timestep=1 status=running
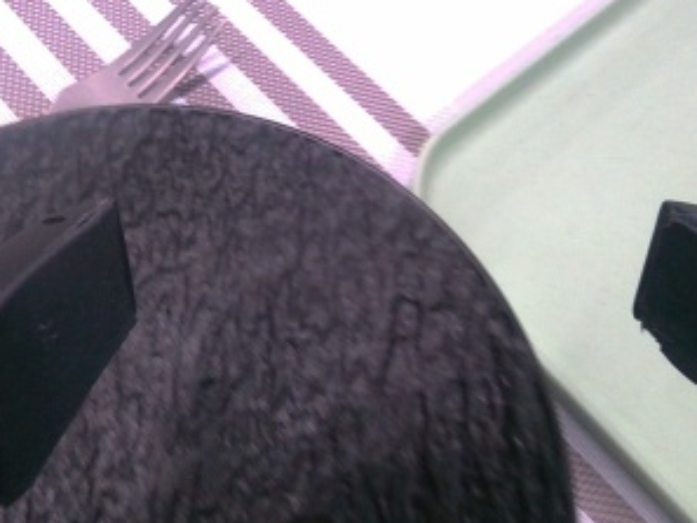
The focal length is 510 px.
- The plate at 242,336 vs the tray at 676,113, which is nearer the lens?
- The plate is closer to the camera.
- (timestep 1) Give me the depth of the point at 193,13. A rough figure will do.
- That's 19 centimetres.
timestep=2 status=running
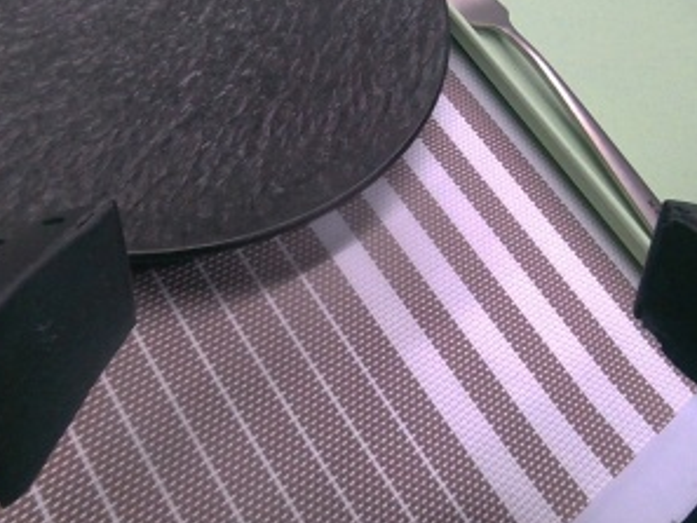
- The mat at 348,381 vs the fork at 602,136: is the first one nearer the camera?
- Yes.
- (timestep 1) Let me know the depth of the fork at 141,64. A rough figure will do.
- It's roughly 18 centimetres from the lens.
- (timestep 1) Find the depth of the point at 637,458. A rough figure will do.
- Depth: 15 centimetres.
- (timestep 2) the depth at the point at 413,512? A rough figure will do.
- Close to 14 centimetres.
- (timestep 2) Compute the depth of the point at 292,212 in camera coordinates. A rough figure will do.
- 15 centimetres.
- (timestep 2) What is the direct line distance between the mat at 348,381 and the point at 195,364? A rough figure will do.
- 5 centimetres or so.
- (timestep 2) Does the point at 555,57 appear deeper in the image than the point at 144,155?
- Yes.
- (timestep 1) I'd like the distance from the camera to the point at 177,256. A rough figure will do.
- The point at 177,256 sits about 15 centimetres away.
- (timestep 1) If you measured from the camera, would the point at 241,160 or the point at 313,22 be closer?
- The point at 241,160, it seems.
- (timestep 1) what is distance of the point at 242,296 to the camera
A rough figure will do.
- Close to 14 centimetres.
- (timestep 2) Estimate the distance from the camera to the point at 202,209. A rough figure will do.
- About 15 centimetres from the camera.
